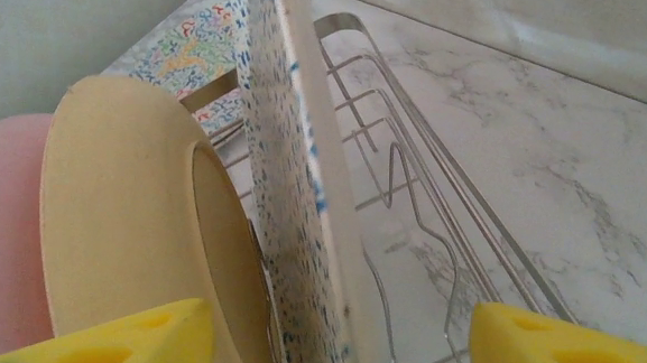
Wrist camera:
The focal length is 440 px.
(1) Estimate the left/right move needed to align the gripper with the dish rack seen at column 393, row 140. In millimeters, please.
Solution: 39 millimeters to the right
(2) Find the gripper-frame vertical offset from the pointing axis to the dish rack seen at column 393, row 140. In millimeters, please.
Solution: 64 millimeters down
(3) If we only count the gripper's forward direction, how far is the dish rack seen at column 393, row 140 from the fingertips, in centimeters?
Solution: 25.0 centimeters
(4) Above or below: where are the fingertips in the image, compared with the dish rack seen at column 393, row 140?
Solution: below
